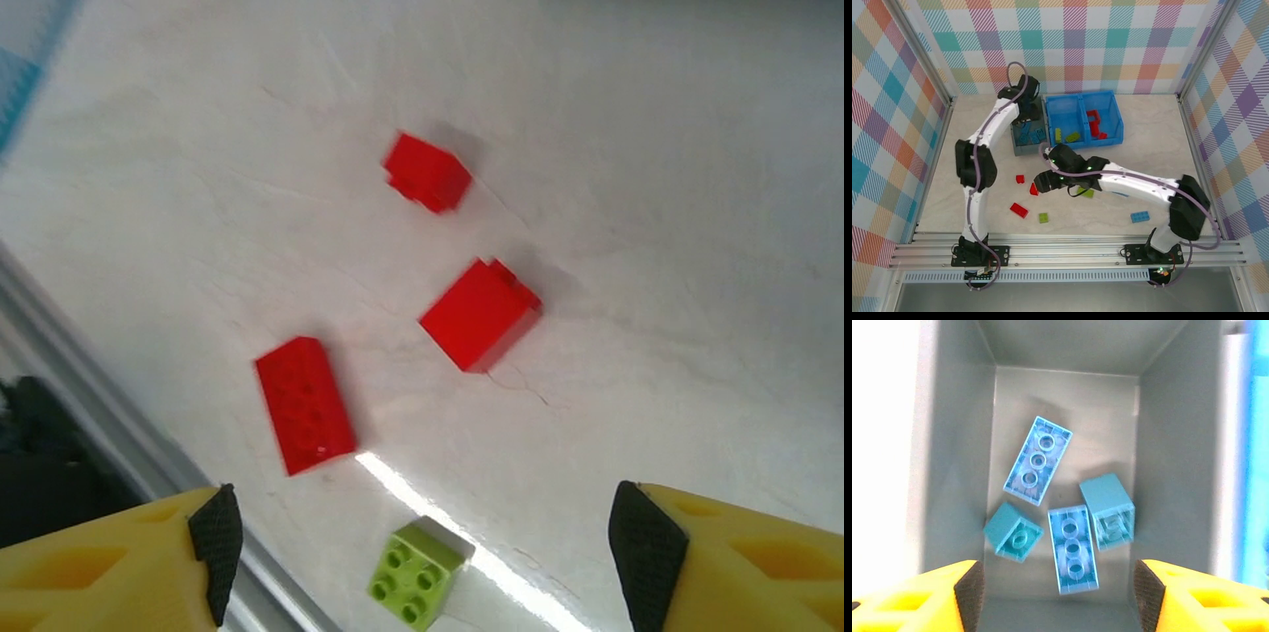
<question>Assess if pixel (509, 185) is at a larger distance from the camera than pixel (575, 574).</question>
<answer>yes</answer>
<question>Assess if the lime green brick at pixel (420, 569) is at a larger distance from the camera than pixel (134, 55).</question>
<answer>no</answer>
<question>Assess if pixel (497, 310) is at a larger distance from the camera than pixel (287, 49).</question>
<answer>no</answer>
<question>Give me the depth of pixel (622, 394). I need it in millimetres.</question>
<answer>Depth: 217 mm.</answer>
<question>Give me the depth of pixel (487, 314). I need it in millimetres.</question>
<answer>About 213 mm.</answer>
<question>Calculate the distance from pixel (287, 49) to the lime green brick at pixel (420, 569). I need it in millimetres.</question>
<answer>The distance is about 303 mm.</answer>
